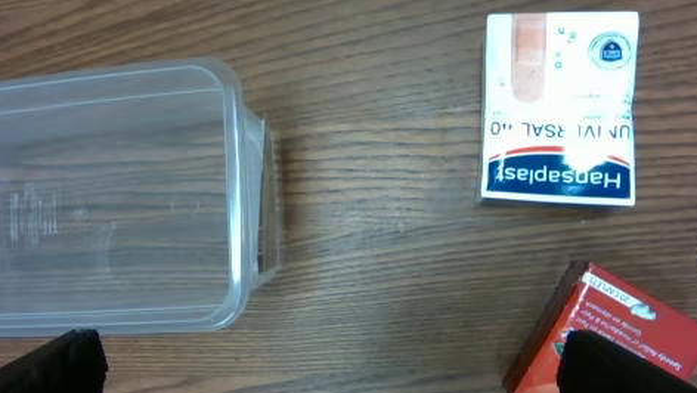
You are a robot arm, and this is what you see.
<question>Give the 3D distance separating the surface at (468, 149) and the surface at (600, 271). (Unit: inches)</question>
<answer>4.0</answer>
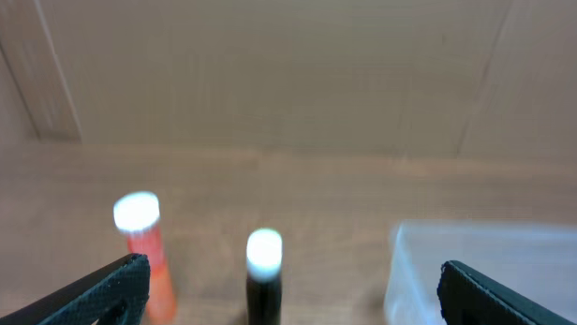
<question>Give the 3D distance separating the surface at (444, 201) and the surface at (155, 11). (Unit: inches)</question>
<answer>23.3</answer>
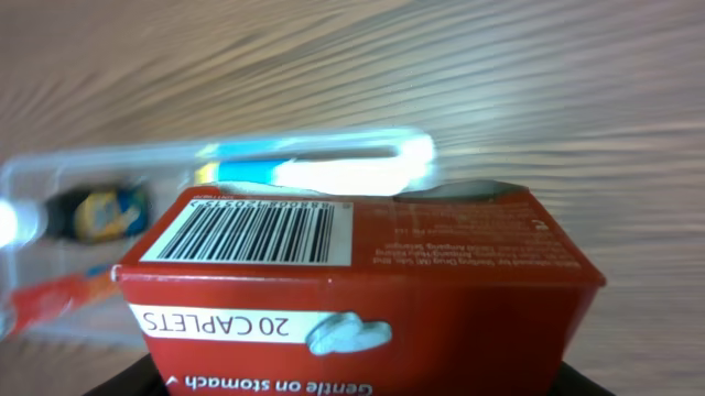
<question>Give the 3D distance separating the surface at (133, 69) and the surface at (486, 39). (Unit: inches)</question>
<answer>12.8</answer>
